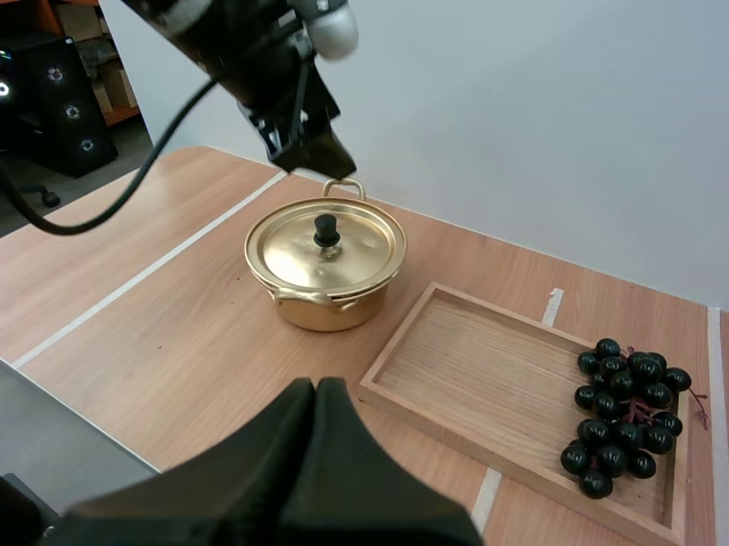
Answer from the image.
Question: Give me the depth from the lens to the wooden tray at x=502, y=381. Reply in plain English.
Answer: Looking through the camera, the wooden tray at x=502, y=381 is about 0.417 m away.

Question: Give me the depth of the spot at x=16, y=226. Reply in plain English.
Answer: Looking through the camera, the spot at x=16, y=226 is about 1.666 m away.

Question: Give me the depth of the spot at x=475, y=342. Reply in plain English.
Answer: Looking through the camera, the spot at x=475, y=342 is about 0.451 m away.

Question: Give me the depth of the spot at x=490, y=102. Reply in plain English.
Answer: Looking through the camera, the spot at x=490, y=102 is about 0.493 m away.

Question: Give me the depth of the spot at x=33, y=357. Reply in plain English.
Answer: Looking through the camera, the spot at x=33, y=357 is about 0.440 m away.

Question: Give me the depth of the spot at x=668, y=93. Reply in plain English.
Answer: Looking through the camera, the spot at x=668, y=93 is about 0.406 m away.

